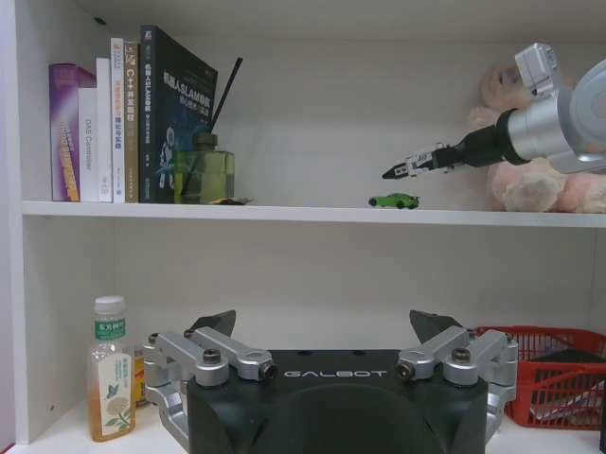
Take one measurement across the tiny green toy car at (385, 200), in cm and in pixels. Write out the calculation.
Actual size ~ 7.9 cm
Edges: (368, 200), (418, 200)
Apparent size = 418 - 368 = 50 px
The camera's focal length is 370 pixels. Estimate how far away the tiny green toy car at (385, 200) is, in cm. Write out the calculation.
Distance from the camera = focal length * actual size / apparent size = 370 * 7.9 / 50 = 58.5 cm
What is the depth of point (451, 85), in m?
0.72
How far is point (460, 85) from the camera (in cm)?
72.0
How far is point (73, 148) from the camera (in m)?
0.56
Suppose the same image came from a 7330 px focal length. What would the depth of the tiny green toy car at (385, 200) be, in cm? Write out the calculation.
Distance from the camera = focal length * actual size / apparent size = 7330 * 7.9 / 50 = 1158.1 cm
